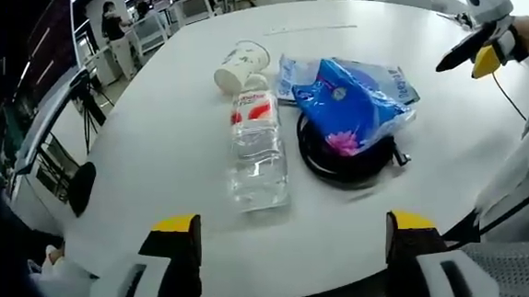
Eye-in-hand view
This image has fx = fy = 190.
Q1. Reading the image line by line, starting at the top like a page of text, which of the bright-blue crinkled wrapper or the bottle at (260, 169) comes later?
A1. The bottle

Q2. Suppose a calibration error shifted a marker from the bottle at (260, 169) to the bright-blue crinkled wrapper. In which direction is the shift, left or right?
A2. Right

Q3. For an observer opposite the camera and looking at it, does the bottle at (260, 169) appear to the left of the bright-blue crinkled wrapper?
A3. No

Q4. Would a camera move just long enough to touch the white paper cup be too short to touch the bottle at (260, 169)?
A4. No

